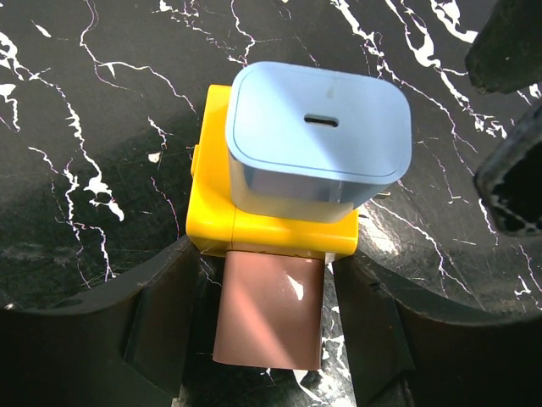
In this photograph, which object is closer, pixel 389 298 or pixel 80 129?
pixel 389 298

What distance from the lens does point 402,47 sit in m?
0.219

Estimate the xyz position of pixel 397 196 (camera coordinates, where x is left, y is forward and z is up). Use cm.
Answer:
(-7.2, 18.9, 0.6)

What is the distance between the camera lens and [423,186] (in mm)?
194

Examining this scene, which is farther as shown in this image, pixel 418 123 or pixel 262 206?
pixel 418 123

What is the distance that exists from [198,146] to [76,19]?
14.0 centimetres

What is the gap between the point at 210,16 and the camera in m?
0.200

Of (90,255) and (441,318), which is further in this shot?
(90,255)

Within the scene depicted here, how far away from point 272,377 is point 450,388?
107 millimetres

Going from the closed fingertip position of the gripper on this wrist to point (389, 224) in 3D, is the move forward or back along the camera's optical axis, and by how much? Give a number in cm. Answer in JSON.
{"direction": "forward", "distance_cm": 3.5}

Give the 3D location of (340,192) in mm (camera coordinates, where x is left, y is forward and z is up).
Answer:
(-16, 79, 3)

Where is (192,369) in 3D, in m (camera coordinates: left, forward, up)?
(0.036, 0.148, -0.074)

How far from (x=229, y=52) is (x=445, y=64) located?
0.145 meters

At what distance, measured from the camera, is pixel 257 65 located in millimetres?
75

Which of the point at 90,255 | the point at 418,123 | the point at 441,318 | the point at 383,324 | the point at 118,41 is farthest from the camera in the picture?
the point at 418,123

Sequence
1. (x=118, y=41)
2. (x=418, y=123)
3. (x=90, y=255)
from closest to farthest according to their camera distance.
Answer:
(x=90, y=255), (x=118, y=41), (x=418, y=123)

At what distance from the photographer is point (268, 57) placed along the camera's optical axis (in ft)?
0.653

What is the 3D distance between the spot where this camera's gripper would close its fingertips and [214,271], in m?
0.031

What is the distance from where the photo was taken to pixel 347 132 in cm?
7.3

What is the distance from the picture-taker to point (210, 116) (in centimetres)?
11.5

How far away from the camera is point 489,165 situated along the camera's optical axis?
4.7 cm

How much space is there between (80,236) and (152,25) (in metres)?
0.127

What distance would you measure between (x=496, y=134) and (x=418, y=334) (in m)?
0.200

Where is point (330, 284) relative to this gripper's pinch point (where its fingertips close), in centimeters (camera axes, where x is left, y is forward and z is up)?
(-3.2, 2.0, -2.1)

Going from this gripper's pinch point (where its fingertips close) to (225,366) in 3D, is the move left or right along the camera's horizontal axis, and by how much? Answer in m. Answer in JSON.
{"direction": "left", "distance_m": 0.019}

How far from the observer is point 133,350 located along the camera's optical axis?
2.92 inches

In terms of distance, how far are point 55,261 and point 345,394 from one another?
149 mm
